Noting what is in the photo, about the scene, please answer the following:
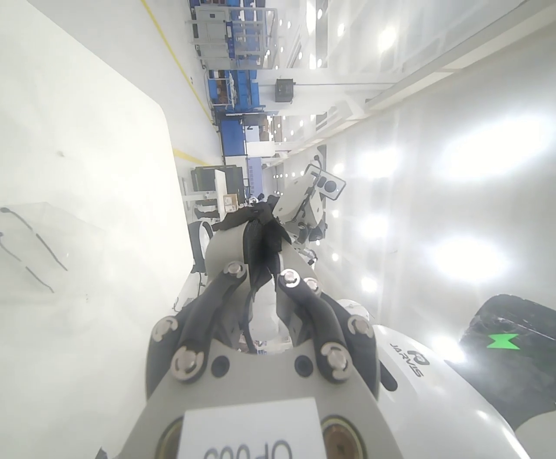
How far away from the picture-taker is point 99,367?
0.299 metres

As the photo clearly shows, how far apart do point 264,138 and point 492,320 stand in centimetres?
686.8

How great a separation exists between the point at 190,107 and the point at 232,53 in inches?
91.58

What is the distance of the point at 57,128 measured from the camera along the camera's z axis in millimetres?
276

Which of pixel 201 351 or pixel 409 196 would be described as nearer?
pixel 201 351

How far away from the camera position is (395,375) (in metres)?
0.358

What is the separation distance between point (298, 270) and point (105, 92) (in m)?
0.524

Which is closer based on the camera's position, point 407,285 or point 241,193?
point 241,193

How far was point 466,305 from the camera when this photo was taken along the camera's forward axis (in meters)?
3.301

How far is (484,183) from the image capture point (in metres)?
3.025

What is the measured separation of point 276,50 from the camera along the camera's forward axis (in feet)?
16.591

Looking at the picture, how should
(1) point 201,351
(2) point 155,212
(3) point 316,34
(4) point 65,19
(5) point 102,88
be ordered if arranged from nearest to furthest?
(1) point 201,351
(5) point 102,88
(2) point 155,212
(4) point 65,19
(3) point 316,34

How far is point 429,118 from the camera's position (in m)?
3.680

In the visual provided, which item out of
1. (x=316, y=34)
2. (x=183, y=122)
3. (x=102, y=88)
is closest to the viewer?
(x=102, y=88)

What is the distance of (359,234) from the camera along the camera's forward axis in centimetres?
527.3

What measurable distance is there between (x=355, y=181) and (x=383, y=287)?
112.17 inches

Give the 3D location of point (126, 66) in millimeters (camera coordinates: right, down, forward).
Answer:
(-1232, -1410, 1691)

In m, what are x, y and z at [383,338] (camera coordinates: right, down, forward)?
(0.260, 0.246, 0.432)

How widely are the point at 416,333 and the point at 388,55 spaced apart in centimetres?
581.8

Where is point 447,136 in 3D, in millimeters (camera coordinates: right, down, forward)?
(3195, -1617, 3435)

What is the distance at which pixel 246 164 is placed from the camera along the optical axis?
639.4 cm

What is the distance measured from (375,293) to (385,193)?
250.0 centimetres

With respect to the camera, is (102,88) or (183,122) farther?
(183,122)
